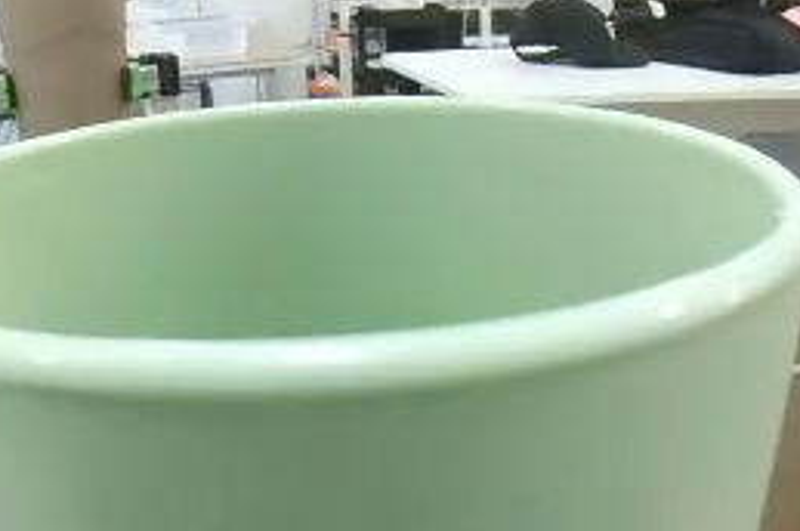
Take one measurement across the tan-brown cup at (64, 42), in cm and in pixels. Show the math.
Actual size ≈ 8.1 cm
Endpoints: (3, 53), (125, 32)
Size in the image = √((125 - 3)² + (53 - 32)²) = 124 px
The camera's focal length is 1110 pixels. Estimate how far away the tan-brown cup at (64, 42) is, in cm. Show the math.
Depth = focal length × actual size / size in the image = 1110 × 8.1 / 124 = 72.5 cm
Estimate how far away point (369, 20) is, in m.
4.725
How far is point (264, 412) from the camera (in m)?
0.055
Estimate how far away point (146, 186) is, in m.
0.120
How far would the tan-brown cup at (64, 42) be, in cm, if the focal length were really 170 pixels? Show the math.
Depth = focal length × actual size / size in the image = 170 × 8.1 / 124 = 11.1 cm
